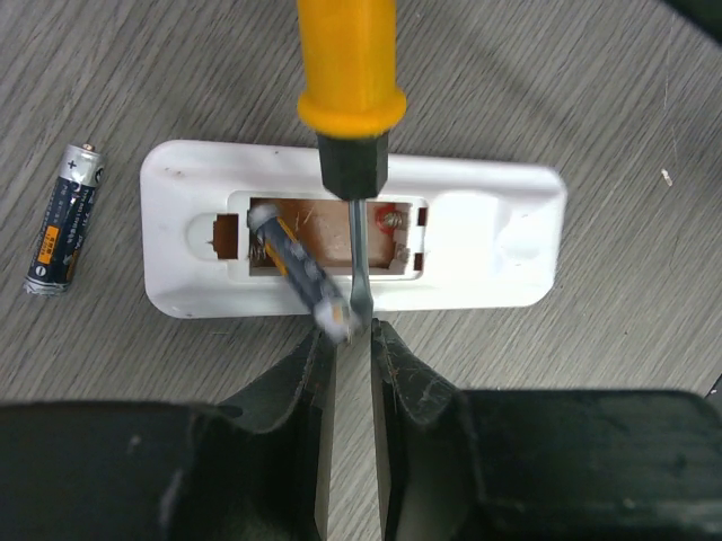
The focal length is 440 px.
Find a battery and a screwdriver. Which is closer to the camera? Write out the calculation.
Battery: pixel (61, 236), depth ≈ 11.8 cm
Screwdriver: pixel (352, 102), depth ≈ 7.1 cm
Comparison: 7.1 < 11.8
Closer to the camera: screwdriver
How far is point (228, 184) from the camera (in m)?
0.119
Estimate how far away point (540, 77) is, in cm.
15.6
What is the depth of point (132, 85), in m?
0.123
